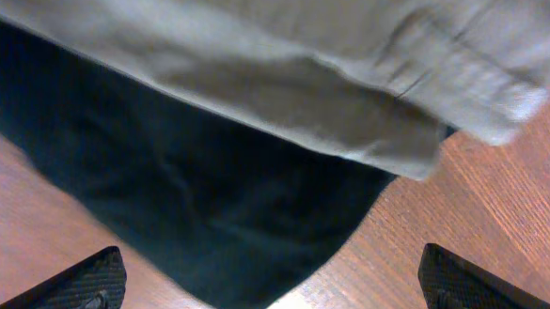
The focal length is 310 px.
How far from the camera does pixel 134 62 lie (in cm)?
13.2

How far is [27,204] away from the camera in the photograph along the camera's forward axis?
14.3 centimetres

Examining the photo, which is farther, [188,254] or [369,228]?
[369,228]

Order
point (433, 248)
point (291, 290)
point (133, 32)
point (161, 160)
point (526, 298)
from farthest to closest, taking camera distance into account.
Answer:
point (291, 290) > point (161, 160) > point (133, 32) > point (433, 248) > point (526, 298)

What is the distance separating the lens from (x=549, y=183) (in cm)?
20.3

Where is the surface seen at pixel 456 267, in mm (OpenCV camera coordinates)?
(46, 29, 77)

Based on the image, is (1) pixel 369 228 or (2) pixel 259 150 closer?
(2) pixel 259 150

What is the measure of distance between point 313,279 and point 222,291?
55 millimetres

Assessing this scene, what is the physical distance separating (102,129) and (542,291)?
1.030 feet

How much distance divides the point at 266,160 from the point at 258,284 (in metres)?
0.073

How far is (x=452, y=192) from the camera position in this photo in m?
0.189

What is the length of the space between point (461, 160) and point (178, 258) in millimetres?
174

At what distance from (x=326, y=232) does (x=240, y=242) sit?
0.155 ft

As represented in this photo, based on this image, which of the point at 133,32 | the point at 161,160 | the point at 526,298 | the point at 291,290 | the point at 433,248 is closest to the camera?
the point at 526,298

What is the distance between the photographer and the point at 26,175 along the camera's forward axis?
0.140 meters

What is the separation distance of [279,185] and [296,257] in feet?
0.145

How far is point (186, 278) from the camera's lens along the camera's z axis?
0.165 meters

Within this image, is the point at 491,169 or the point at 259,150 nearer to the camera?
the point at 259,150

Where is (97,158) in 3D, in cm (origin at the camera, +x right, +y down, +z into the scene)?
(-8.4, 0.2, 14.4)

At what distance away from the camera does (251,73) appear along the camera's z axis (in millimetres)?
137

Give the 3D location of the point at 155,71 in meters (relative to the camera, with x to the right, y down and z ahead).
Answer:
(-0.052, -0.036, 0.133)

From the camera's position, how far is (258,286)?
0.174m

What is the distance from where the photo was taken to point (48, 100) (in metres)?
0.135
